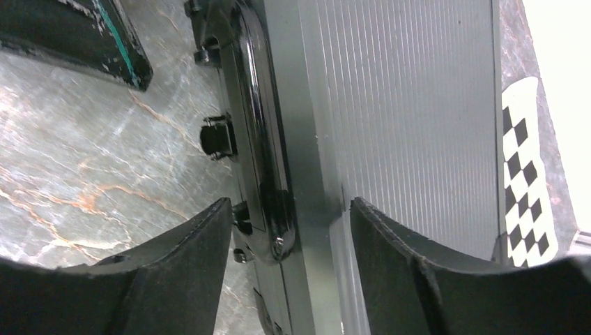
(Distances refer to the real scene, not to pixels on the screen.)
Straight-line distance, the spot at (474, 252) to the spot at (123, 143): twenty-seven centimetres.
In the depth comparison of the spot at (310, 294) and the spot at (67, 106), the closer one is the spot at (310, 294).
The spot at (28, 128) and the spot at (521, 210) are sixty centimetres apart.
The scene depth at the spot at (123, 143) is twenty centimetres.
